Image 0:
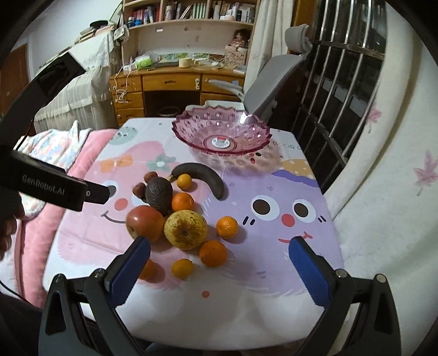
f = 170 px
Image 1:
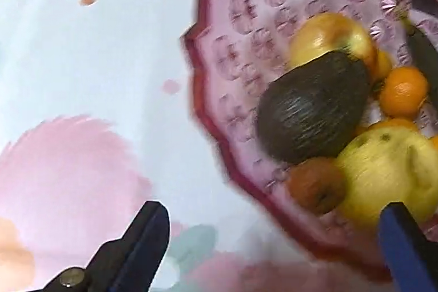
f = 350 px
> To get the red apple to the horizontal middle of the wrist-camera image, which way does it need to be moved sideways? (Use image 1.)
left
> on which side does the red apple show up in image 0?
left
